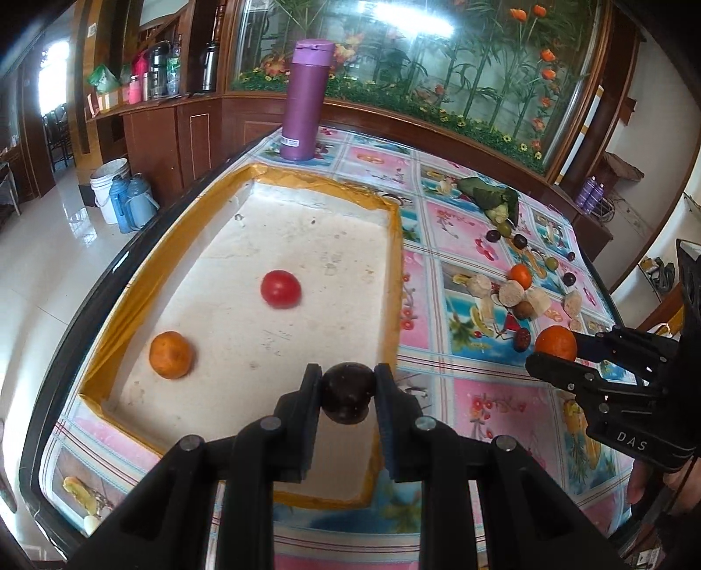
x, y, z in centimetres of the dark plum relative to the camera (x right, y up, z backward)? (0.1, -3.6, -10.6)
